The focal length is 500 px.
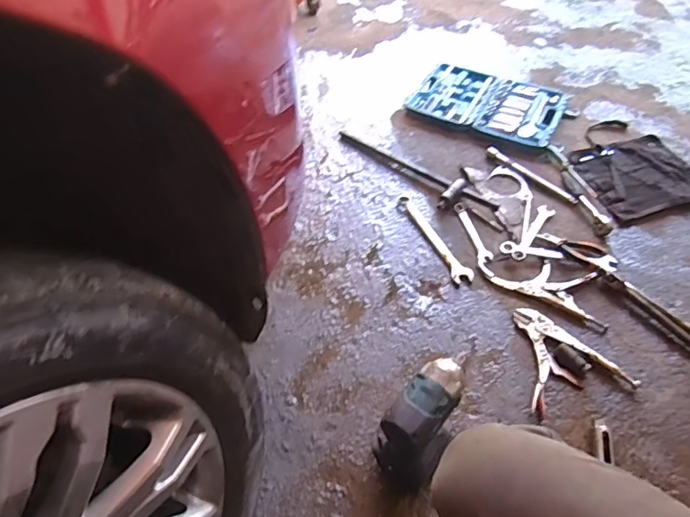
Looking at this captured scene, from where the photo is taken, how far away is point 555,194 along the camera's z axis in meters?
1.157

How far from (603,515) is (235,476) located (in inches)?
13.52

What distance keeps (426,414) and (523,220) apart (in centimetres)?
65.2

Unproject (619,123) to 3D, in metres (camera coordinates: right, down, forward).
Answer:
(0.738, -0.364, 1.344)

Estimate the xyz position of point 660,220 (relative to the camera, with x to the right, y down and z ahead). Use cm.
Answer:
(69.6, -8.3, 110.6)

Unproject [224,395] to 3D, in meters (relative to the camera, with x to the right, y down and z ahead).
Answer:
(-0.110, 0.125, 0.457)

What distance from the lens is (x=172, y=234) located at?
417 mm

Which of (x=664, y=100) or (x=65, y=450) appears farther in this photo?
(x=664, y=100)

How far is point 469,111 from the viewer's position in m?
1.330

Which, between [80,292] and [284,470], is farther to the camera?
[284,470]

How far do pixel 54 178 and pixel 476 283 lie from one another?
814 millimetres

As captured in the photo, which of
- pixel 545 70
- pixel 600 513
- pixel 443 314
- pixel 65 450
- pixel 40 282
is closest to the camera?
pixel 40 282

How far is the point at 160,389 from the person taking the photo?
39.2 cm

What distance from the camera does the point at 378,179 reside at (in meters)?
1.211

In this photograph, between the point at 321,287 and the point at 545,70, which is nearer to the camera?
the point at 321,287

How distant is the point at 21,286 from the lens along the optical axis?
0.277 m

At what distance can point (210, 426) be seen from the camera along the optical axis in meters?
0.464

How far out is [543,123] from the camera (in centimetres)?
131.5

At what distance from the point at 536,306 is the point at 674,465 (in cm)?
32.8

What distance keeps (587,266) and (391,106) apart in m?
0.679

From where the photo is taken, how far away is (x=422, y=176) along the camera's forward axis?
3.921 feet

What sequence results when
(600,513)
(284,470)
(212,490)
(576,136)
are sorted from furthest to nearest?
(576,136), (284,470), (212,490), (600,513)

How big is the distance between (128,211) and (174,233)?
41mm
